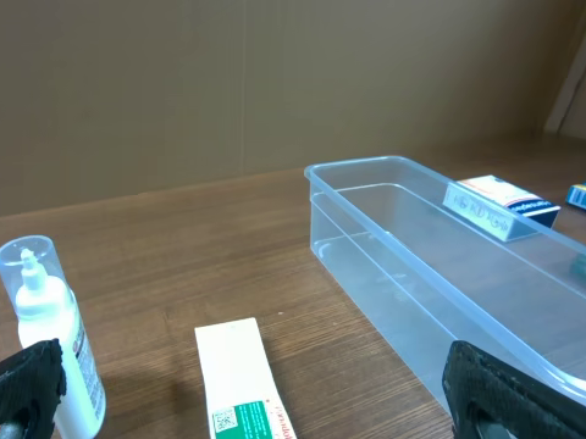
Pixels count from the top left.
How far into the scene is pixel 342,79, counting from the camera? Use m.
About 0.670 meters from the camera.
How far into the scene is pixel 231,359, counting from the camera? Use m.
About 0.284 meters from the camera.
How far into the scene is pixel 333,120, counting from the camera? Use m.
About 0.699 meters from the camera.
How far into the scene is pixel 156,20, counting from the camera? Use m.
About 0.495 meters from the camera.
How far into the scene is pixel 542,178, counting from the camera? Use m.
About 0.702 meters from the camera.
